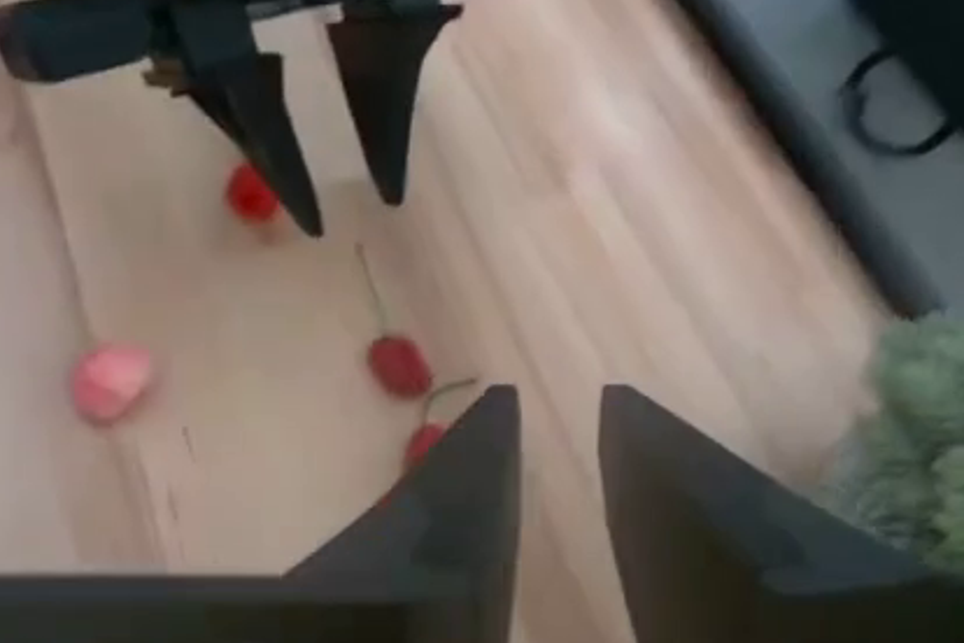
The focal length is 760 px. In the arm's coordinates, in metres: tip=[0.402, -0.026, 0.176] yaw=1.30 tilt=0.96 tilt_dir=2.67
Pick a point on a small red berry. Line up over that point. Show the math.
Small red berry: pixel (397, 359)
Spot straight below the gripper: (381, 615)
Error right in the image ~ -0.003 m
Error up in the image ~ 0.094 m
Image right, in the arm's axes = (cos(yaw), sin(yaw)) = (cos(1.30), sin(1.30)) = (0.267, 0.964)
Image up, in the arm's axes = (-sin(yaw), cos(yaw)) = (-0.964, 0.267)
Move = error right * image right + error up * image up = -0.003 * (0.267, 0.964) + 0.094 * (-0.964, 0.267) = (-0.091, 0.022) m
Target = tip + move = (0.402, -0.026) + (-0.091, 0.022) = (0.311, -0.004) m
Distance to move = sqrt((-0.091)**2 + 0.022**2) = 0.094 m
Lined up before moving (within 0.02 m)? 0.094 >= 0.02, so no
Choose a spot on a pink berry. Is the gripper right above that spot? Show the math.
Pink berry: pixel (112, 376)
Spot straight below the gripper: (381, 615)
Error right in the image ~ -0.101 m
Error up in the image ~ 0.068 m
Image right, in the arm's axes = (cos(yaw), sin(yaw)) = (cos(1.30), sin(1.30)) = (0.267, 0.964)
Image up, in the arm's axes = (-sin(yaw), cos(yaw)) = (-0.964, 0.267)
Move = error right * image right + error up * image up = -0.101 * (0.267, 0.964) + 0.068 * (-0.964, 0.267) = (-0.093, -0.079) m
Target = tip + move = (0.402, -0.026) + (-0.093, -0.079) = (0.309, -0.105) m
Distance to move = sqrt((-0.093)**2 + (-0.079)**2) = 0.122 m
Lined up (within 0.02 m)? 0.122 >= 0.02, so no
